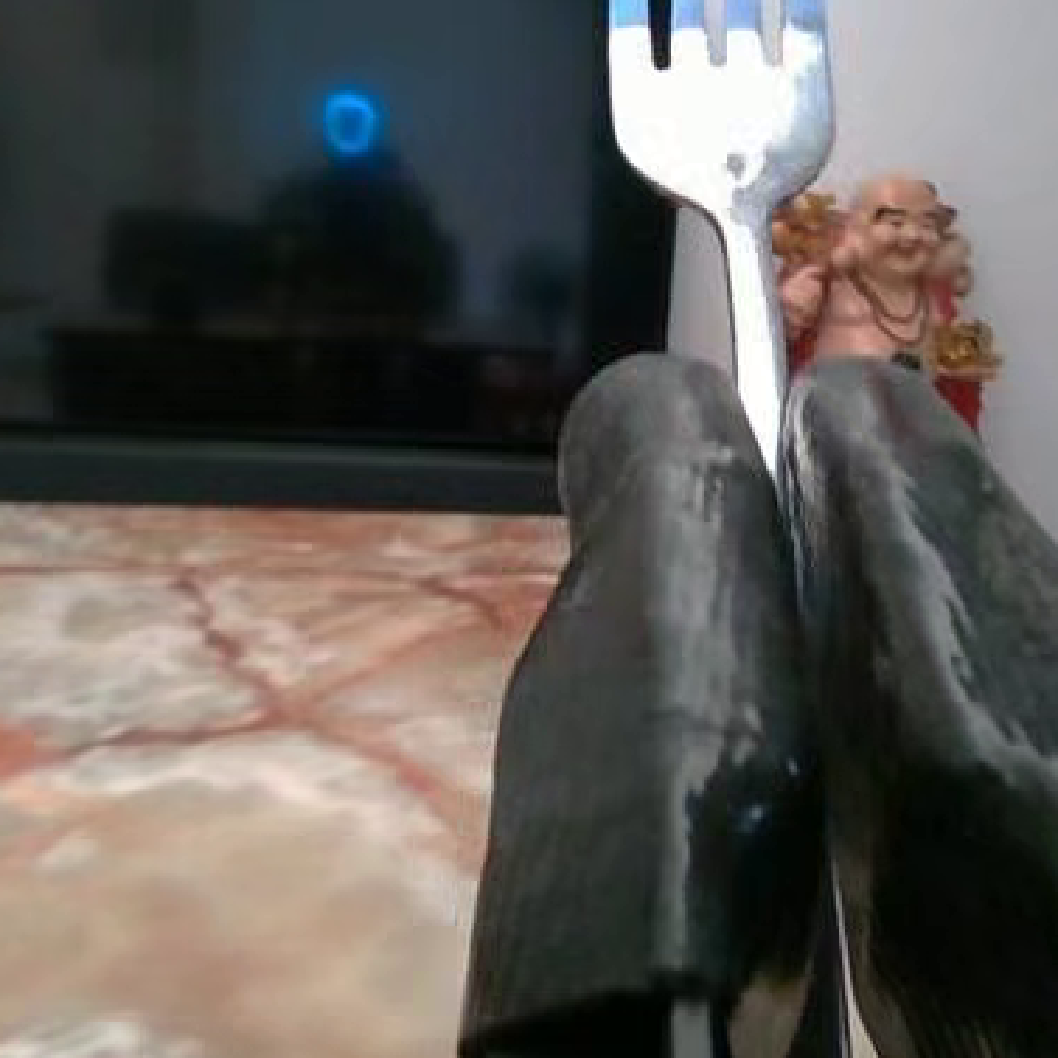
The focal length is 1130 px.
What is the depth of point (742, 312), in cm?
10.5
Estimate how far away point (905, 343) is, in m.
1.408
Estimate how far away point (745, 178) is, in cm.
11.6
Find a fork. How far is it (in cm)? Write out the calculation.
Location: (725, 130)
Edges: (615, 119), (832, 119)
Apparent span = 832 − 615 = 217 px
Physical span ≈ 2.3 cm
Distance = focal length × physical span / apparent span = 1130 × 2.3 / 217 = 12.0 cm
